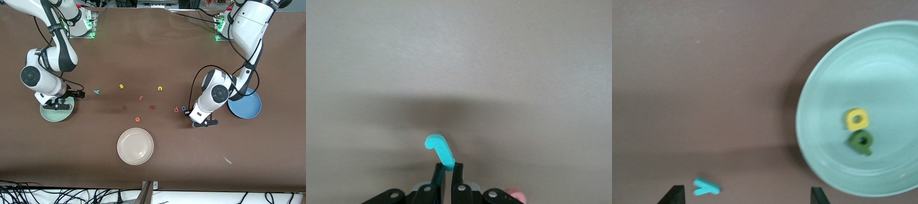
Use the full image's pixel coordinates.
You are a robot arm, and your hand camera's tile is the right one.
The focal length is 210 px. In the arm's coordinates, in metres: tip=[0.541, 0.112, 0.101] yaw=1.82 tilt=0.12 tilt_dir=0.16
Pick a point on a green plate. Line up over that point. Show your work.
Green plate: pixel (895, 63)
Where the gripper would land: (755, 141)
Error right in the image ~ 0.159 m
Error up in the image ~ 0.093 m
Image right, in the arm's axes = (cos(yaw), sin(yaw)) = (cos(1.82), sin(1.82)) = (-0.247, 0.969)
Image up, in the arm's axes = (-sin(yaw), cos(yaw)) = (-0.969, -0.247)
Move = error right * image right + error up * image up = 0.159 * (-0.247, 0.969) + 0.093 * (-0.969, -0.247) = (-0.129, 0.131) m
Target = tip + move = (0.541, 0.112) + (-0.129, 0.131) = (0.412, 0.243) m
Distance to move = sqrt((-0.129)**2 + 0.131**2) = 0.184 m
Lined up to begin with (within 0.02 m)? 0.184 >= 0.02, so no
